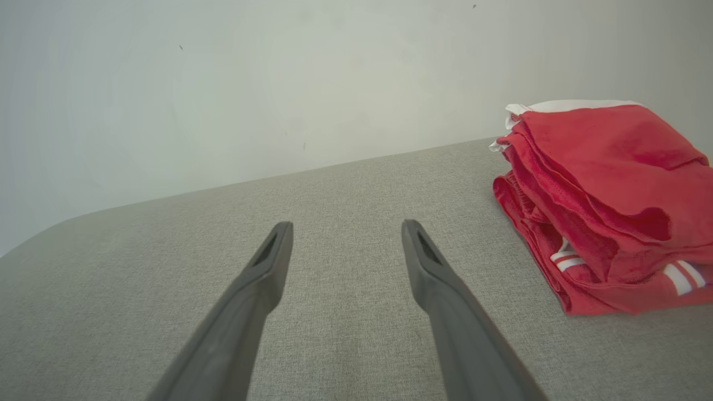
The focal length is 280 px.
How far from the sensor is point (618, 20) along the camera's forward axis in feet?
1.570

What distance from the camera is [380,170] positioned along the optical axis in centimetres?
40.6

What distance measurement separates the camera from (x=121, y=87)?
0.564 m

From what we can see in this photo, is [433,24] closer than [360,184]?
No

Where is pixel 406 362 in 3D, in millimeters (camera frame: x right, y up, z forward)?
(33, -93, 175)

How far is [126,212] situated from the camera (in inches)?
17.93

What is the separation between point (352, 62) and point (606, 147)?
0.471 meters

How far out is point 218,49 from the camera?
52.8cm

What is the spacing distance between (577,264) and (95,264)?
0.497 meters

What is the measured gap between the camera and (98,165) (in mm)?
658

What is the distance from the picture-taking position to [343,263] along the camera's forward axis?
24.8cm

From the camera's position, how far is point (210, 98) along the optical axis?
1.891 ft

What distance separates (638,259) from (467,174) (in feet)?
0.688

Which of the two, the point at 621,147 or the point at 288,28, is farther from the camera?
the point at 288,28

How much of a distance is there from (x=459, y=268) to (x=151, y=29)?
697mm

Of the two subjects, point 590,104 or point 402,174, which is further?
point 402,174

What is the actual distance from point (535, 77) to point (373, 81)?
33.2 centimetres

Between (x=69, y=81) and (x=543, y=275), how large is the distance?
2.999 feet

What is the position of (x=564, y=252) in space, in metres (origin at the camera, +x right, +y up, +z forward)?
(0.155, -0.024, 0.198)

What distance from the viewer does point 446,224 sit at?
0.873ft

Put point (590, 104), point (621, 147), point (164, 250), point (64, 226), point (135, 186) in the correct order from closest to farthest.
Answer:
point (621, 147) < point (590, 104) < point (164, 250) < point (64, 226) < point (135, 186)

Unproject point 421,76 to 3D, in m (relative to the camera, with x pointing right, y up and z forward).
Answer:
(0.132, 0.293, 0.549)

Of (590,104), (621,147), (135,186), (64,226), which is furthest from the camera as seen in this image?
(135,186)
